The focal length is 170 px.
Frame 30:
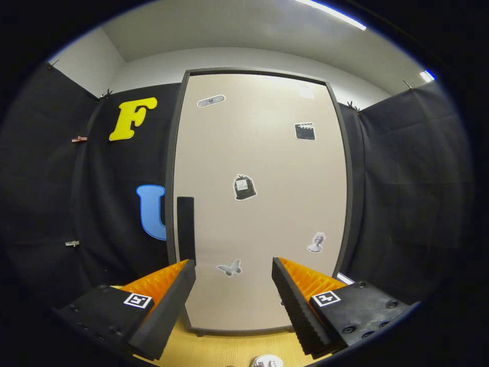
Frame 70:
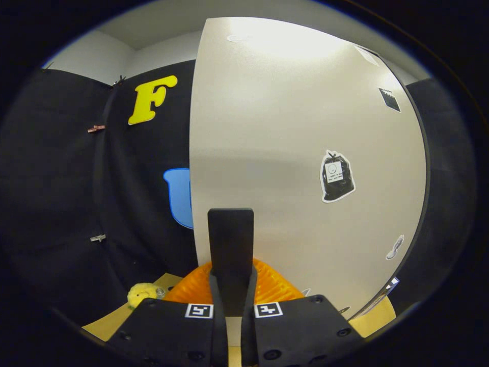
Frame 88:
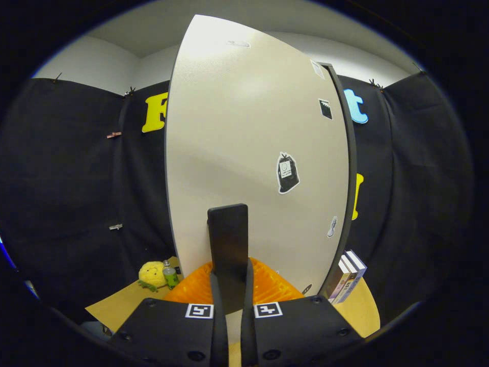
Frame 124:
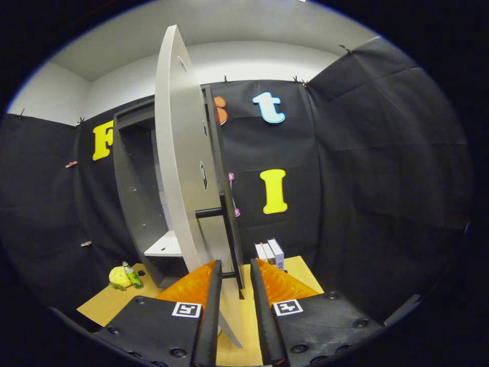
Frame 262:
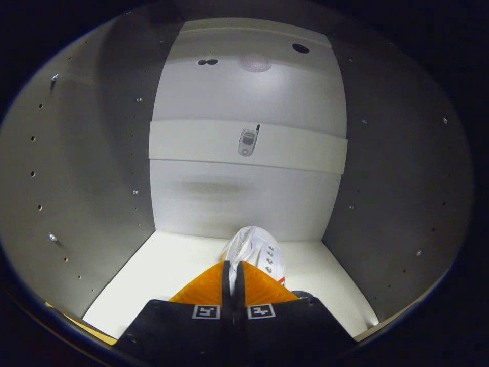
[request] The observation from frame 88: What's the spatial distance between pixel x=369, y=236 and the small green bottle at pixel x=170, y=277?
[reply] 112.5 centimeters
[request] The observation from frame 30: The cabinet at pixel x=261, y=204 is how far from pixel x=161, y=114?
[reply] 81.4 centimeters
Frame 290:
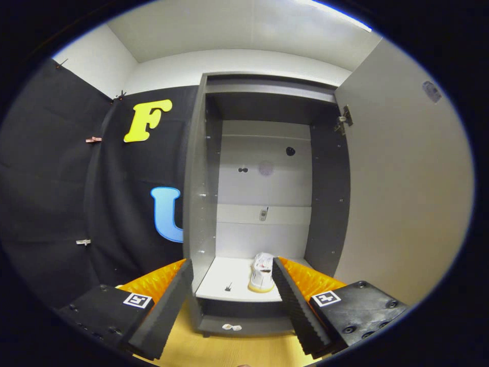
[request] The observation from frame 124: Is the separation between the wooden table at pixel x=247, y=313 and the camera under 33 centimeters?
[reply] no
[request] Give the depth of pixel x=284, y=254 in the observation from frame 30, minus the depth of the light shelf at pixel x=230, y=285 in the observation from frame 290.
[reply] -7.4 centimeters
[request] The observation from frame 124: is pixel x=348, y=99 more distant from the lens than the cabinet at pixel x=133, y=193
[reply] yes
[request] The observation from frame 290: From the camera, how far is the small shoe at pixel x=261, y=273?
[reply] 38.5 centimeters
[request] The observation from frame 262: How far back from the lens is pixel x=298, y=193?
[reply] 27.8 centimeters
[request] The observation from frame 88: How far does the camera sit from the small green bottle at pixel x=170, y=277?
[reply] 52.2 centimeters
